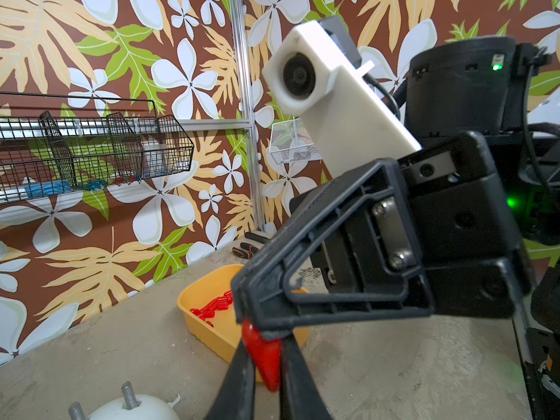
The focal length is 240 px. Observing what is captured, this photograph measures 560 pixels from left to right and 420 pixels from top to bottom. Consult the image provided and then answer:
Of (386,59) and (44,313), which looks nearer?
(44,313)

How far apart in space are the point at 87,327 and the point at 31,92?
1.484ft

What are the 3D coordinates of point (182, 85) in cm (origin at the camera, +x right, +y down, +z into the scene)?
(-28.7, -34.1, 67.2)

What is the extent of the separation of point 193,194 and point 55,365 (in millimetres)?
470

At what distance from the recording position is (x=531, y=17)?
0.43 meters

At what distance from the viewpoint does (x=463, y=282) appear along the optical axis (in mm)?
95

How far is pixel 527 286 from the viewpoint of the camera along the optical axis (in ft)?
0.30

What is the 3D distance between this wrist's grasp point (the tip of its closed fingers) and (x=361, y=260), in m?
0.05

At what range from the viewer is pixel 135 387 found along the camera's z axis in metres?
0.35

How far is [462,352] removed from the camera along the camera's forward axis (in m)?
0.38

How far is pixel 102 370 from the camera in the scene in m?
0.38

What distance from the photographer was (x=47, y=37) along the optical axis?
0.43m

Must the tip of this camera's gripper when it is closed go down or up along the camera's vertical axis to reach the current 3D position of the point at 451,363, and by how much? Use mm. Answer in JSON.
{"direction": "down", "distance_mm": 161}

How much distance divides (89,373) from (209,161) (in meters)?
0.57

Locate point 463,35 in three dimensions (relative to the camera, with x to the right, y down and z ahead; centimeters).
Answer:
(36.9, -33.1, 48.9)

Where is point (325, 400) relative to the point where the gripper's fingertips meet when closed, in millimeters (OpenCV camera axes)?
(64, 188, 225)

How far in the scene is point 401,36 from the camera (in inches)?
21.64

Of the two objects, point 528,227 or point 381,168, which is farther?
point 528,227

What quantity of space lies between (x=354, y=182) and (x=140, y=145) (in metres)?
0.61

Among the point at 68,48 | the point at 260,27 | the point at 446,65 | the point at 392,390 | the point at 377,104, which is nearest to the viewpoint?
the point at 377,104

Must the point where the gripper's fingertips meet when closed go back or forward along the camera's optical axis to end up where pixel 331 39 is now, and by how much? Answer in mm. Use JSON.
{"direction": "forward", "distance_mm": 23}

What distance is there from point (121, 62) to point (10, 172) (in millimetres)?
320

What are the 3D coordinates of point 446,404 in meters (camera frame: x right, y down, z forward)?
(0.208, 0.228, 0.309)

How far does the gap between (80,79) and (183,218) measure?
15.52 inches

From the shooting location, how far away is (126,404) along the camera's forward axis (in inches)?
8.18

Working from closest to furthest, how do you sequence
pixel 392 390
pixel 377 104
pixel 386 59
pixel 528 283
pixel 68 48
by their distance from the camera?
pixel 528 283
pixel 377 104
pixel 392 390
pixel 68 48
pixel 386 59

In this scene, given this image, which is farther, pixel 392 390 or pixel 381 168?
pixel 392 390
